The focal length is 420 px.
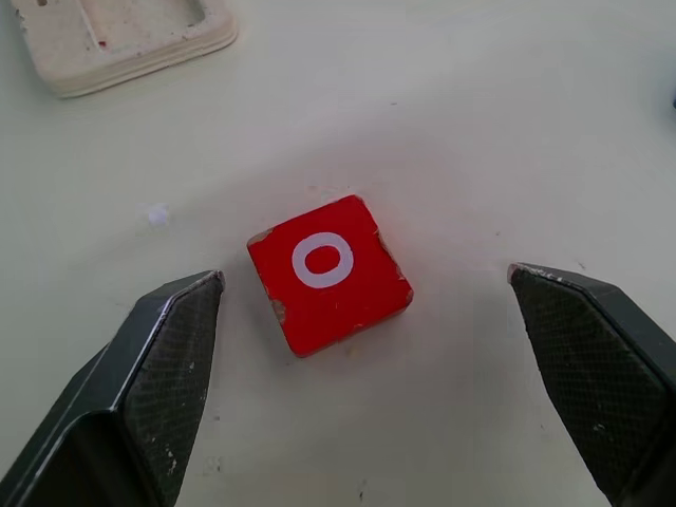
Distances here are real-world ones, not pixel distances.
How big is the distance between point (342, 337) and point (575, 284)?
0.048 meters

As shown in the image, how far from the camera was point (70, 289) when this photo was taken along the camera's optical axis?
105 millimetres

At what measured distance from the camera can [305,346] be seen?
0.304 feet

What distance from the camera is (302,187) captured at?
118 mm

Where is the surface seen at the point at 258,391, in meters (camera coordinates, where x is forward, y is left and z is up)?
(0.097, 0.018, -0.032)

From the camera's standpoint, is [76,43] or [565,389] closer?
[565,389]

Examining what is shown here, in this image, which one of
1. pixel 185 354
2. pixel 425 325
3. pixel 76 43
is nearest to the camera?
pixel 185 354

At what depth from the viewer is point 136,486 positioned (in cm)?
6.1

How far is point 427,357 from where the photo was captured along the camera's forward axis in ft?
0.326

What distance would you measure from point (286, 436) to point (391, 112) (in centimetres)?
9.5

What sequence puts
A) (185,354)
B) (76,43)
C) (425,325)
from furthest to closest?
(76,43)
(425,325)
(185,354)

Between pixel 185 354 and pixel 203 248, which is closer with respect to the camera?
pixel 185 354

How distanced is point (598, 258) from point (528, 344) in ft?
0.108

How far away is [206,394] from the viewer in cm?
8.8

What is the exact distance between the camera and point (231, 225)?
113 mm

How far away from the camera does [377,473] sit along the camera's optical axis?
0.090 metres

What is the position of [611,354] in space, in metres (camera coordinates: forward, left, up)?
(0.065, -0.044, -0.016)

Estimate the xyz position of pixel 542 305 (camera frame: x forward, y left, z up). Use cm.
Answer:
(8.5, -4.3, -1.1)

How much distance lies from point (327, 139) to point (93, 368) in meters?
0.087

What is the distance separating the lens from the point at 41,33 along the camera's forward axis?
131mm

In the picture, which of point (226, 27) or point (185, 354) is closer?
point (185, 354)

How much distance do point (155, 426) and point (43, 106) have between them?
11.3cm

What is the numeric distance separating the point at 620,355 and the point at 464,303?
0.043 meters
